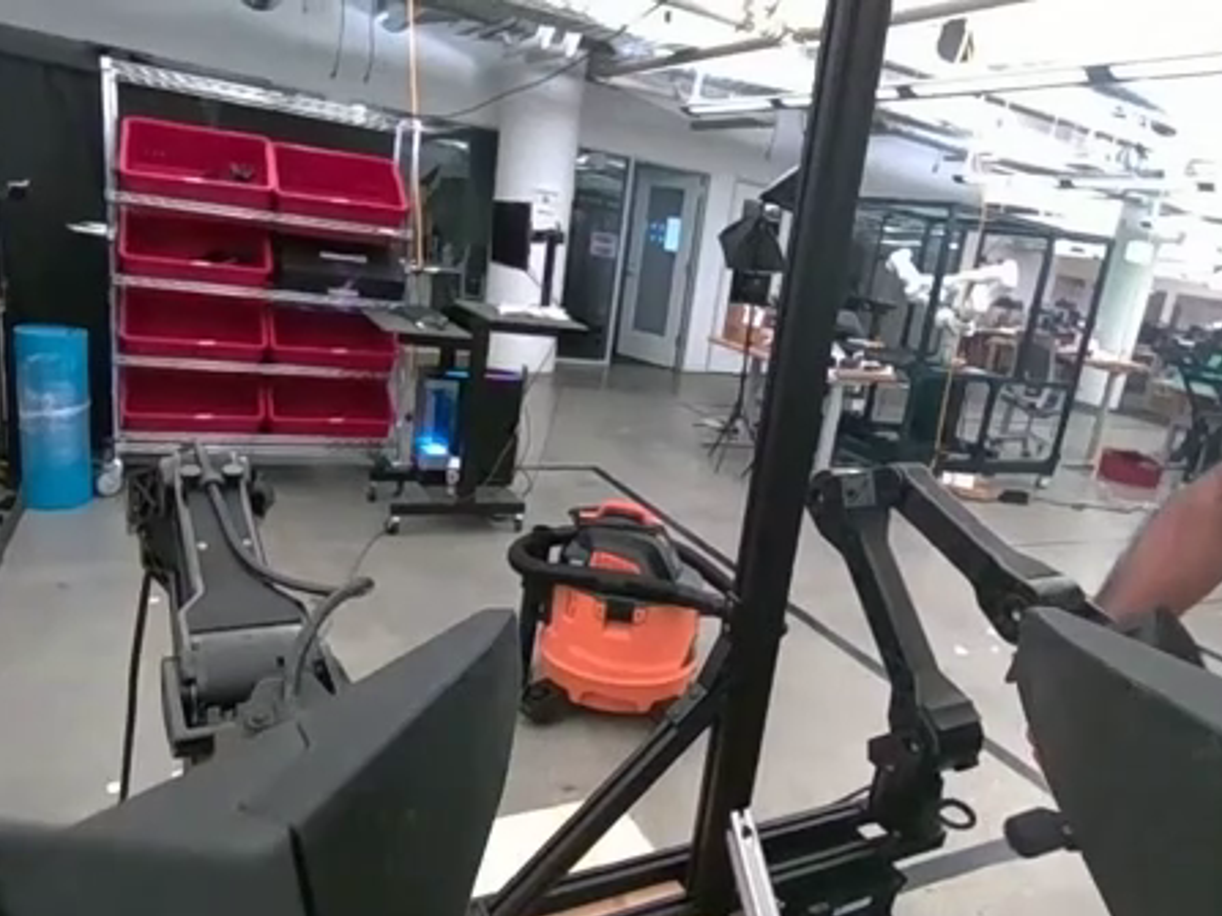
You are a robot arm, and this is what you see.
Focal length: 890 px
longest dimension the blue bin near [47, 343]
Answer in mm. approximately 734 mm
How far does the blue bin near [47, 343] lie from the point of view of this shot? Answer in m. approximately 3.46 m
